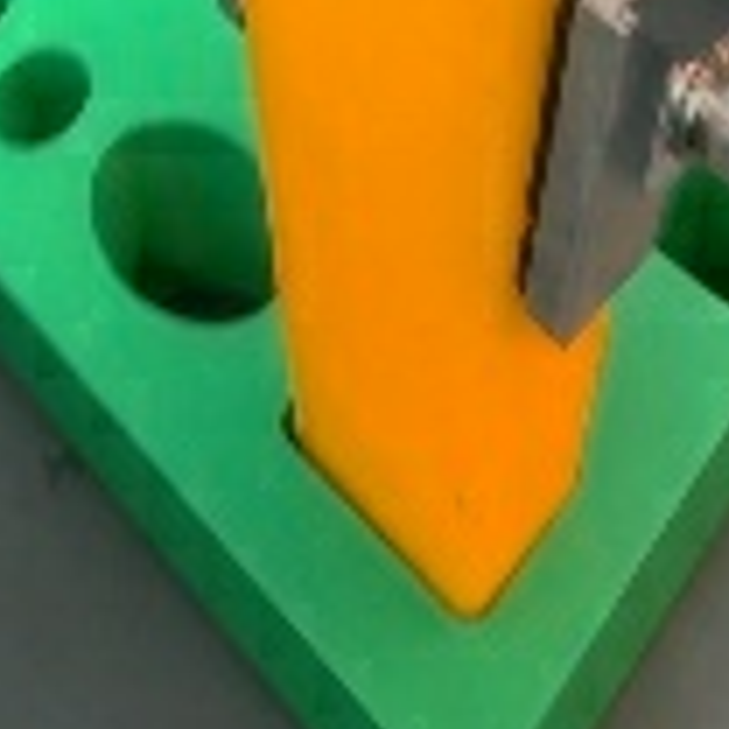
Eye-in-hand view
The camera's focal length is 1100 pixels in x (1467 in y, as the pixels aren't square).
Operator: Estimate depth: the surface at (410, 129).
a. 34.0 cm b. 13.4 cm c. 21.3 cm d. 54.1 cm
Robot: b. 13.4 cm
Operator: What is the distance between the camera and the surface at (725, 80)?
a. 2.4 cm b. 11.1 cm c. 23.9 cm d. 5.2 cm
Robot: b. 11.1 cm
Operator: Compute the depth difference, the surface at (606, 725) minus the surface at (585, 185).
a. 8.1 cm b. 5.5 cm c. 3.7 cm d. 12.0 cm
Robot: d. 12.0 cm
Operator: Which is nearest the camera out of the surface at (480, 725) and the surface at (396, 108)?
a. the surface at (396, 108) b. the surface at (480, 725)
Robot: a. the surface at (396, 108)
Operator: Estimate how far from the lens the surface at (592, 648) is.
a. 20.1 cm b. 10.1 cm
Robot: a. 20.1 cm
